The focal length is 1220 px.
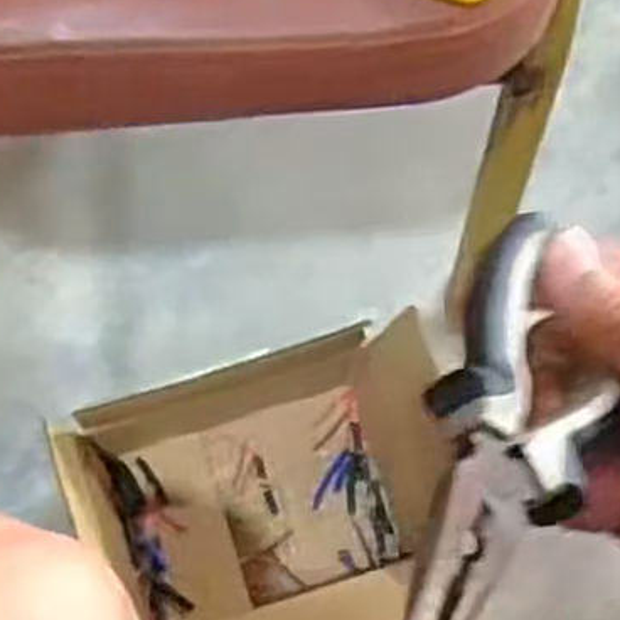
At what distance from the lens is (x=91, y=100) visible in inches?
19.38

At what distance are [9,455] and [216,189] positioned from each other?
0.837 feet

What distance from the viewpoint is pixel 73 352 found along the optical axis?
88.3 cm

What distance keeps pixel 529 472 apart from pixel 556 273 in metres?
0.073

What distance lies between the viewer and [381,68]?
0.504m

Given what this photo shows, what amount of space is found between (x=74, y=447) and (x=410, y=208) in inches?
13.81

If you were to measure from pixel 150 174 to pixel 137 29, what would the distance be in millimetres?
458

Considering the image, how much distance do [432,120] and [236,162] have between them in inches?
5.99

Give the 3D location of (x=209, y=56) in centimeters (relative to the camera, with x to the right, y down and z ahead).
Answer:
(-4.0, -10.0, 49.0)

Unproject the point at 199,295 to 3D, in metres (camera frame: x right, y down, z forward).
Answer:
(-0.082, -0.010, 0.905)

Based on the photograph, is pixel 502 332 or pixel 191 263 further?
pixel 191 263

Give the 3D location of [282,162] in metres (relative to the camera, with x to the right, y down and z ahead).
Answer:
(-0.021, -0.112, 0.944)

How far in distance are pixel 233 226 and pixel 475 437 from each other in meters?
0.675

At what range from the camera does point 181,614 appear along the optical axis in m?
0.832

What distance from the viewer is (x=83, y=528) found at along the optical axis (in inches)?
27.56

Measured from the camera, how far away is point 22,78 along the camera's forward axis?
477 mm

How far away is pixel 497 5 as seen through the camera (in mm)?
497

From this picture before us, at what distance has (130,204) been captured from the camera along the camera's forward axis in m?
0.932

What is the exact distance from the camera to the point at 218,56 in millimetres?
491

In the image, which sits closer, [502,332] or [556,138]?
[502,332]
